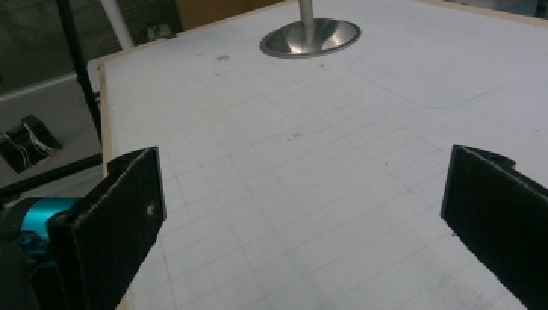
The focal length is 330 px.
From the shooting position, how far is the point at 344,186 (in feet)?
0.777

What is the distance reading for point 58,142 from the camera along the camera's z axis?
1.799 m

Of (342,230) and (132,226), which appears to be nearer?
(132,226)

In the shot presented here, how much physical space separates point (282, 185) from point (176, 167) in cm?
10.0

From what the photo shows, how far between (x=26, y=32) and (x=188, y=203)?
115.57 inches

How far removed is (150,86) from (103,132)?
0.358 ft

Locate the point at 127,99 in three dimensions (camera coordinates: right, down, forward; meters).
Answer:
(-0.190, -0.073, 0.421)

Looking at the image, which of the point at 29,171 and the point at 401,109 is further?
the point at 29,171

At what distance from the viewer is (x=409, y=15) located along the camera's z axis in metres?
0.503

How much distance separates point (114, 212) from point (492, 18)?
1.754 feet

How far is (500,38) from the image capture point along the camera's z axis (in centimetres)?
39.1

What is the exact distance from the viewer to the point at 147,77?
0.471 metres

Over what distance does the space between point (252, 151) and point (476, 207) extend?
21.5 centimetres

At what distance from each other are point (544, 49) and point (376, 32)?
0.194 metres

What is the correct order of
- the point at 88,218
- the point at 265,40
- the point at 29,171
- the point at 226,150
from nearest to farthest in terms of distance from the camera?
the point at 88,218 < the point at 226,150 < the point at 265,40 < the point at 29,171

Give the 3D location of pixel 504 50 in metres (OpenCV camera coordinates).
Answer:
(0.255, -0.115, 0.364)

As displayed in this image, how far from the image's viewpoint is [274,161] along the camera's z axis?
27.2 cm

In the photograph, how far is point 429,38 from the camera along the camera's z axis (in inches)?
16.60

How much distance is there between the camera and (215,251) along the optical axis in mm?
208

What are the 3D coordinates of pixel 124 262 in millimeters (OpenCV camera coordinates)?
(-33, 24, 73)

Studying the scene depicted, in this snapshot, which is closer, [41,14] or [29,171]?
[29,171]

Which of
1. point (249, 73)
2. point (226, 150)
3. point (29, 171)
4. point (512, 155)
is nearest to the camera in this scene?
point (512, 155)

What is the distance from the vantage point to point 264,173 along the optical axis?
262 millimetres
